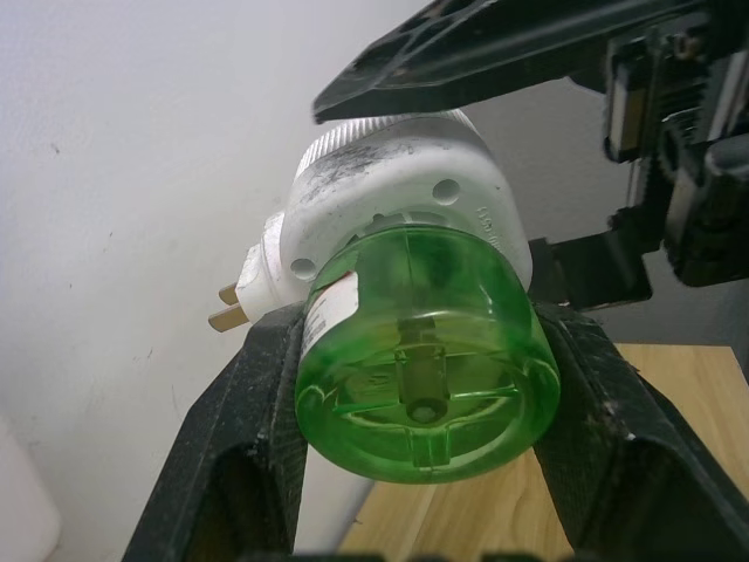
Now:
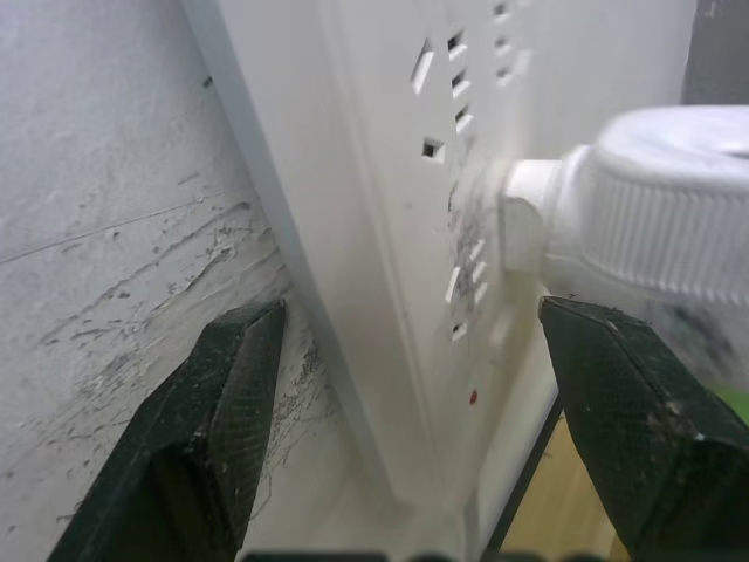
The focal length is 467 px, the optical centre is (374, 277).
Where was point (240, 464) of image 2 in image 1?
on the gripper
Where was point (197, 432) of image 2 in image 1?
on the gripper
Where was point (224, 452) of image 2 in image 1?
on the gripper
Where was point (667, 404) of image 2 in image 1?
on the gripper
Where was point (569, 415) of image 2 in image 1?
on the gripper
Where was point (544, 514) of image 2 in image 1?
out of view
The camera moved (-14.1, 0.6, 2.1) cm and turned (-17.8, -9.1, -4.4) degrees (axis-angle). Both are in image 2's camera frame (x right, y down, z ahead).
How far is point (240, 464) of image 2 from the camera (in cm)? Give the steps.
In image 1: it moves with the camera, so can't triangulate
Estimated depth ~ 7.2 cm
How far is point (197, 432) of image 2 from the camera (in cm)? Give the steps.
In image 1: it moves with the camera, so can't triangulate
Estimated depth ~ 6.1 cm
